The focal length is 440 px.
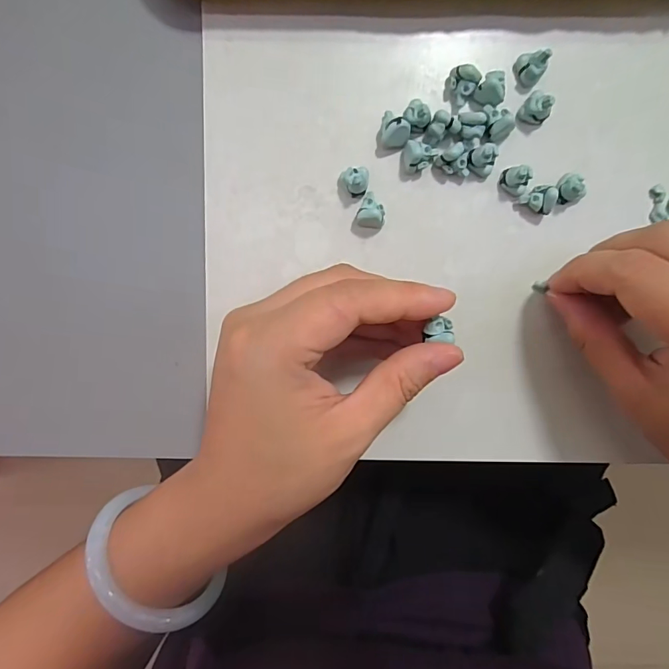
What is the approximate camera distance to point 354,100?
0.613ft

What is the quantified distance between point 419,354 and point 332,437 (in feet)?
0.135

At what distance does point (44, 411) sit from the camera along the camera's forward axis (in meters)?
0.455

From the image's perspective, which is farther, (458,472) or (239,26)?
(458,472)

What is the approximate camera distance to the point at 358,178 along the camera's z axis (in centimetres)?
18.0

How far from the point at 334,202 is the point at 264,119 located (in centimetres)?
4.6

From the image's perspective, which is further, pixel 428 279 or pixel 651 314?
pixel 428 279

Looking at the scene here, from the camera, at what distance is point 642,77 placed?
191 mm

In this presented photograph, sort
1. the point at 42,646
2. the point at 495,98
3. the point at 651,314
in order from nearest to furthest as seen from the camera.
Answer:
1. the point at 651,314
2. the point at 495,98
3. the point at 42,646

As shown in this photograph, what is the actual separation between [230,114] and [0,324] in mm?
359

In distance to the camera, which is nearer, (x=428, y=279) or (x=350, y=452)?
(x=350, y=452)

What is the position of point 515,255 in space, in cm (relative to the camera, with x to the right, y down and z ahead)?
(8.1, -3.5, 19.6)

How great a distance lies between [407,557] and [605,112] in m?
0.256

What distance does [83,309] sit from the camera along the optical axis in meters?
0.482

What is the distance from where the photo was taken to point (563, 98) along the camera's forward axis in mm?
189

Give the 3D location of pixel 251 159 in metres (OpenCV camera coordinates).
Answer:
(-0.036, -0.075, 0.189)

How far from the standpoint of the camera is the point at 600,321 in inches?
6.86

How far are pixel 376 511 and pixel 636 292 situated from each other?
191mm

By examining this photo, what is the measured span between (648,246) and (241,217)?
0.510 feet

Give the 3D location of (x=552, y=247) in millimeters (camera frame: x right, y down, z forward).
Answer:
(97, -39, 195)

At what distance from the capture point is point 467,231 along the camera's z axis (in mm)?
195

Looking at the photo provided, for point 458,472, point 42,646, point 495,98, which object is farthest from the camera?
point 458,472

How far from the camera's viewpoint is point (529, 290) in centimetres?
19.7
